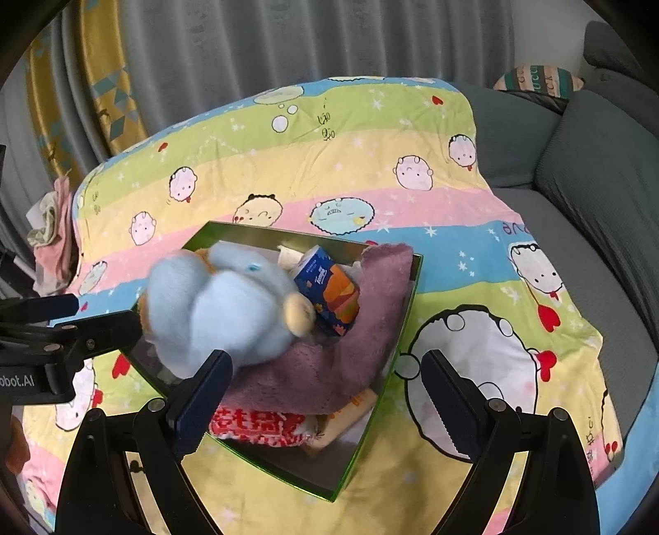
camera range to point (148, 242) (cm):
42.7
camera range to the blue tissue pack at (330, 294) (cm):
22.2
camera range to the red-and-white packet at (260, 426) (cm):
13.2
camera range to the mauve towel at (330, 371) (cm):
16.8
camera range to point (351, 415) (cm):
16.9
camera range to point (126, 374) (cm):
23.7
